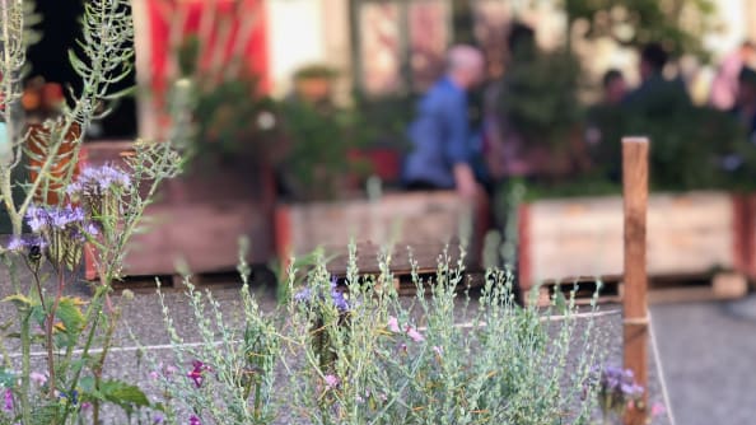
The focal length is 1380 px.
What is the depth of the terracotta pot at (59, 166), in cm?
229.7
